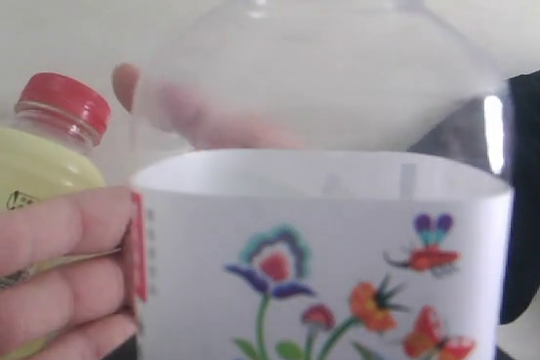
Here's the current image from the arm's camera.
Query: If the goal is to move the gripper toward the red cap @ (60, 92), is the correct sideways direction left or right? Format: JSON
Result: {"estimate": "left"}
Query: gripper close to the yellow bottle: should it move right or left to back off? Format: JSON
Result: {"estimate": "right"}
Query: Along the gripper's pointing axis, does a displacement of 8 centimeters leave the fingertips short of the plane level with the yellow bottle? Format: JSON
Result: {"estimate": true}
